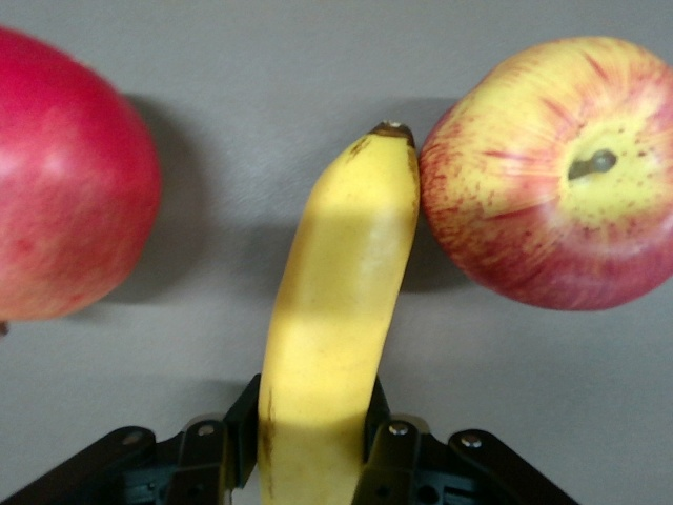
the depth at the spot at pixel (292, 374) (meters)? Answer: About 0.123 m.
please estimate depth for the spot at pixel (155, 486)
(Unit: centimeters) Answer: Depth: 10.5 cm.
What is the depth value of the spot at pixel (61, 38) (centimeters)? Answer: I'd say 15.0 cm.
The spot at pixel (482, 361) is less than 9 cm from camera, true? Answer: Nope.
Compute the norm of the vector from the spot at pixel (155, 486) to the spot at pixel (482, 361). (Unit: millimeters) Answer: It's about 123 mm.
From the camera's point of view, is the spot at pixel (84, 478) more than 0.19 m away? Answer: Nope.
